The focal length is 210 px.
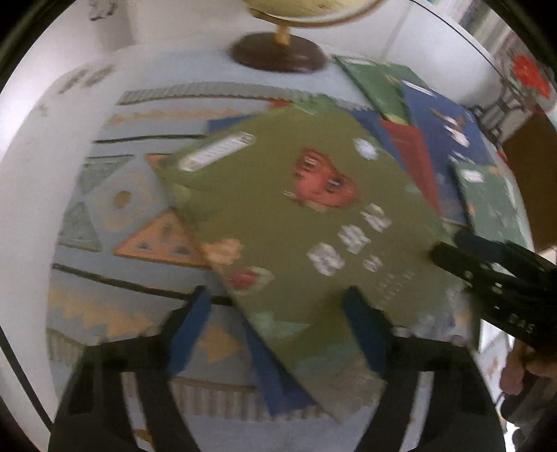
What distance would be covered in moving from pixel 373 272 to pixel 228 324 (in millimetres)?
99

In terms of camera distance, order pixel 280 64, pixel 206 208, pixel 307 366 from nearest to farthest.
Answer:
1. pixel 307 366
2. pixel 206 208
3. pixel 280 64

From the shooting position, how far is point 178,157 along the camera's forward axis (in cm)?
14.0

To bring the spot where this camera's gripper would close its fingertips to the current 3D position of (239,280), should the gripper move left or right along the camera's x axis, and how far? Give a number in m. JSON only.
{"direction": "left", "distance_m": 0.021}

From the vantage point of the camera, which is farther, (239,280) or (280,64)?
(280,64)

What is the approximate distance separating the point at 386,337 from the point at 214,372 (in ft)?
0.353

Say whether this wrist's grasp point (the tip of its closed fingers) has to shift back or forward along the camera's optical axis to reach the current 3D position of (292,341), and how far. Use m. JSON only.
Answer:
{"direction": "back", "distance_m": 0.019}

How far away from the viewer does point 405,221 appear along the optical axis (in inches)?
5.55

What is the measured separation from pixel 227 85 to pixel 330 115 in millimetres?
120

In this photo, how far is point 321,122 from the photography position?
6.40 inches

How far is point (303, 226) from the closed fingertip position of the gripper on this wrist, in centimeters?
4.2

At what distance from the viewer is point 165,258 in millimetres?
131

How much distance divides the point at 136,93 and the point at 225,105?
5.04 inches

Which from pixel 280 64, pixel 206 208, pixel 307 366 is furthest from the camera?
pixel 280 64

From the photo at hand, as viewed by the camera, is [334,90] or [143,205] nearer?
[143,205]

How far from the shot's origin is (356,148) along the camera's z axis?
0.513 feet

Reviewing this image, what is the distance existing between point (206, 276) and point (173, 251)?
2.9 cm

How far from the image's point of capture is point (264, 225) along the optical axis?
131 mm

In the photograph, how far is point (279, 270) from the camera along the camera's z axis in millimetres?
123

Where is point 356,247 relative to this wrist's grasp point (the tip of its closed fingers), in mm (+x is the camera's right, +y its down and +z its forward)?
(52, -24, 2)

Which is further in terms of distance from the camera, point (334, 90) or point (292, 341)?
point (334, 90)

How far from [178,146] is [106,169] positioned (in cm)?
7.6

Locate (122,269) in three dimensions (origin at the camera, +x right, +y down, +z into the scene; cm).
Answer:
(-11.0, 2.7, 12.2)

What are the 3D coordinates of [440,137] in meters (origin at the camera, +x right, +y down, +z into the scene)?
(0.202, -0.115, 0.186)

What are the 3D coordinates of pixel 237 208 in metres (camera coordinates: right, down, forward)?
(-0.024, -0.015, 0.132)

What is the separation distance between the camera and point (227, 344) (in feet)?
0.396

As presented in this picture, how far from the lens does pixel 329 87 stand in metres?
0.213
